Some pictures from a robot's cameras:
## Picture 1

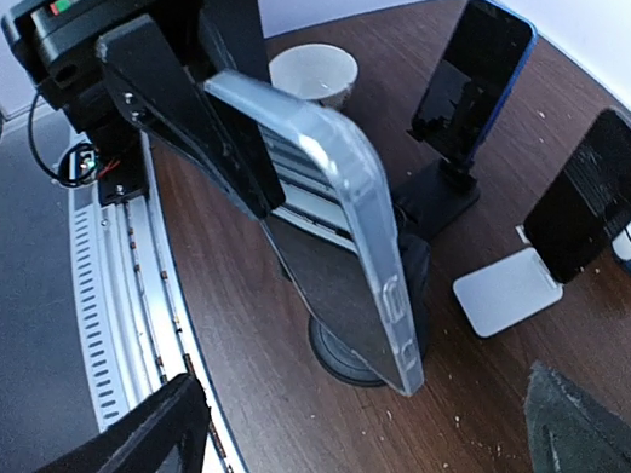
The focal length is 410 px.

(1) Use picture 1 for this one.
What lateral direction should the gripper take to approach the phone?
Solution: Right.
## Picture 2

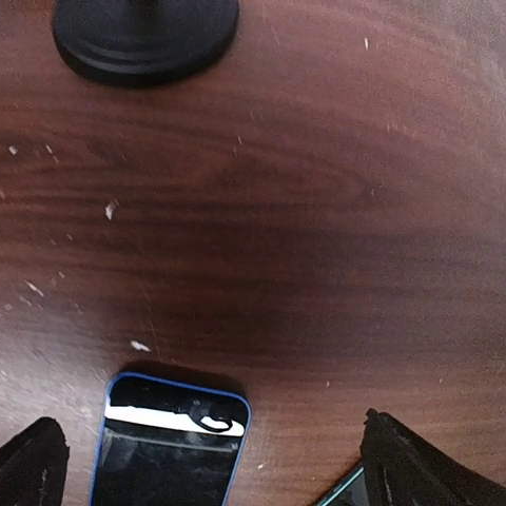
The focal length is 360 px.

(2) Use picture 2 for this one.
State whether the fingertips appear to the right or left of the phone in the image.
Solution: Right.
